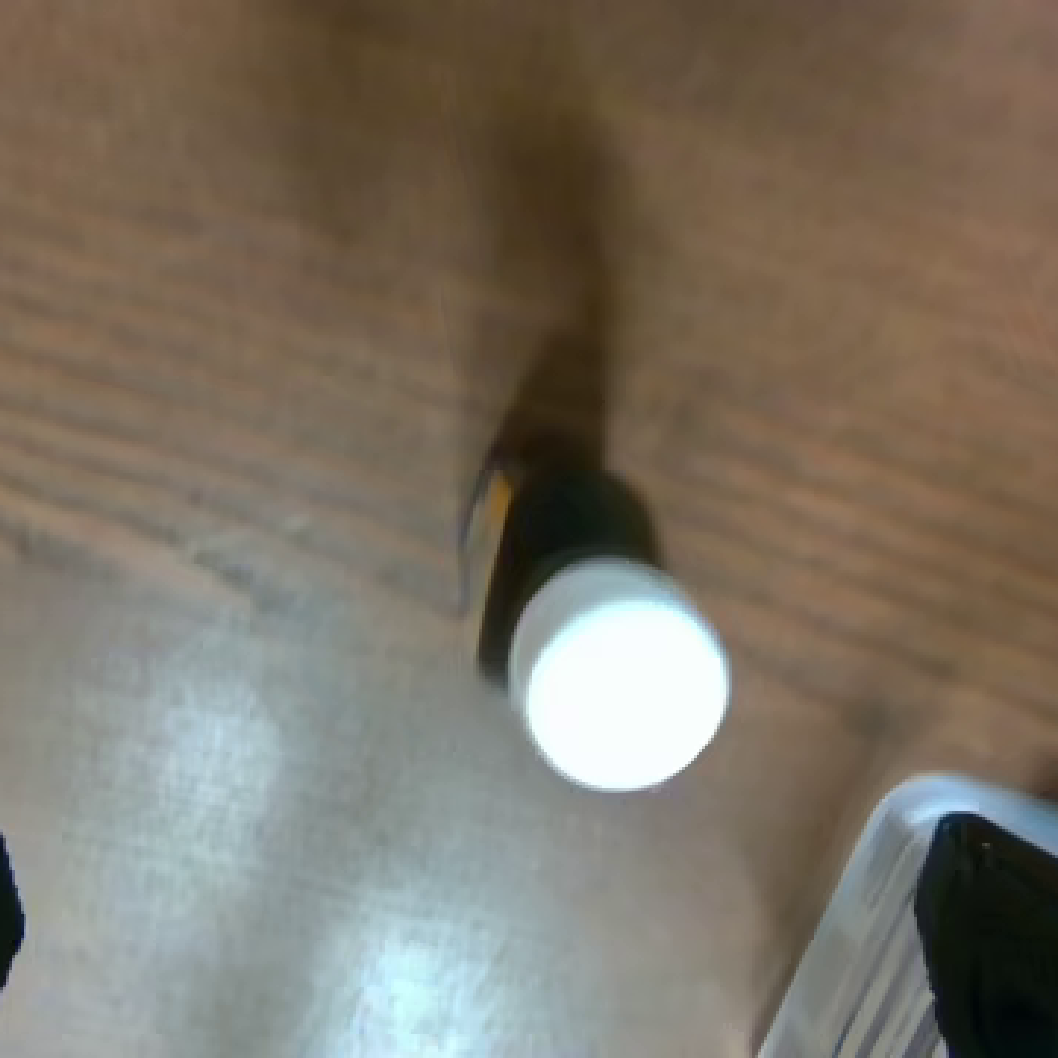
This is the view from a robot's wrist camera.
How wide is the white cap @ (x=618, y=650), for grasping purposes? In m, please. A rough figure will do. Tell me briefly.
A grasp on the white cap @ (x=618, y=650) requires a jaw opening of about 0.03 m.
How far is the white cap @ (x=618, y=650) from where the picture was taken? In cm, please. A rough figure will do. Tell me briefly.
From the viewpoint of this photo, the white cap @ (x=618, y=650) is 14 cm away.
